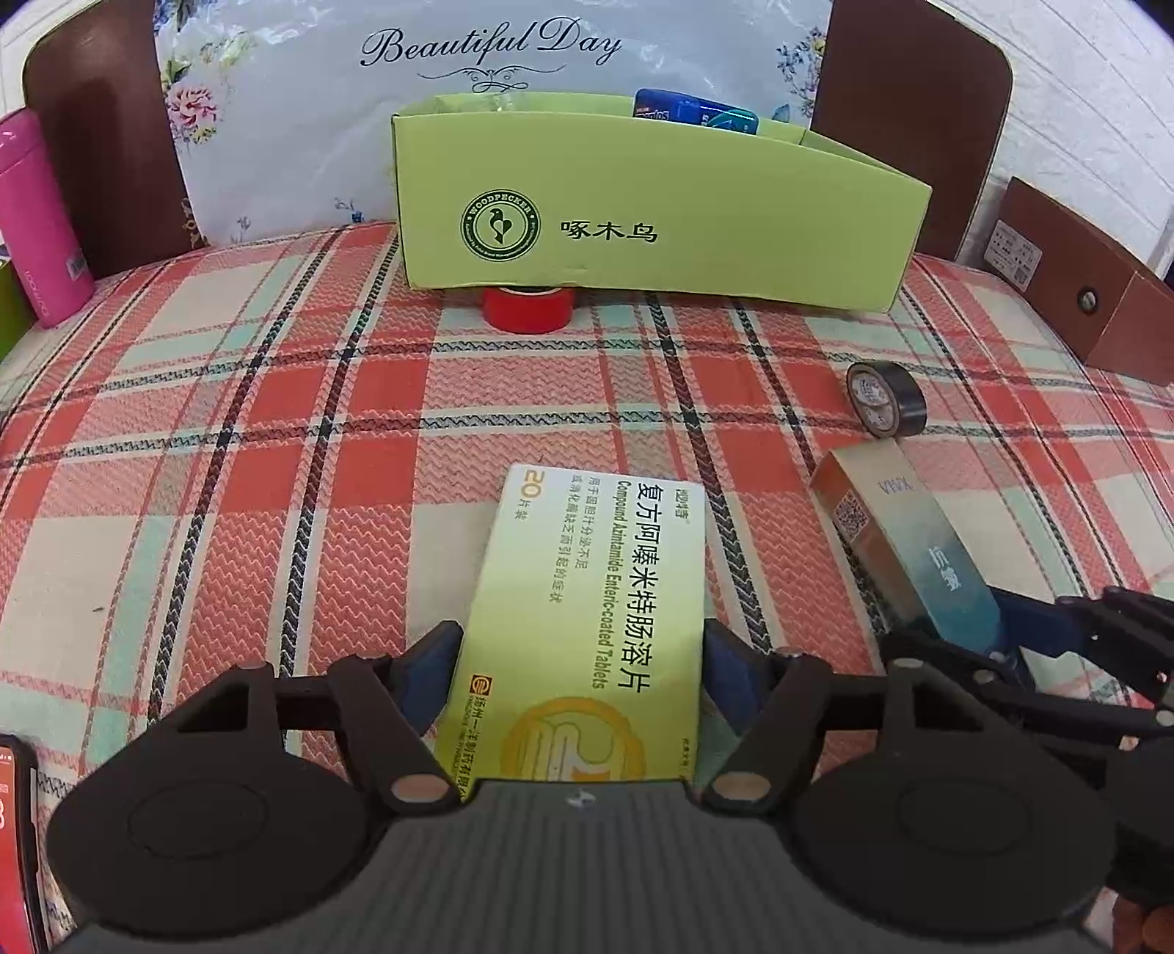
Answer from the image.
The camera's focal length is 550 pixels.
Looking at the red tape roll and the flat yellow-green cardboard medicine box at column 588, row 624, the camera sits closer to the flat yellow-green cardboard medicine box.
The estimated length of the red tape roll is 1.8 in.
The estimated distance from the open lime-green cardboard box at column 661, row 228 to the flat yellow-green cardboard medicine box at column 588, row 624 is 7.4 in.
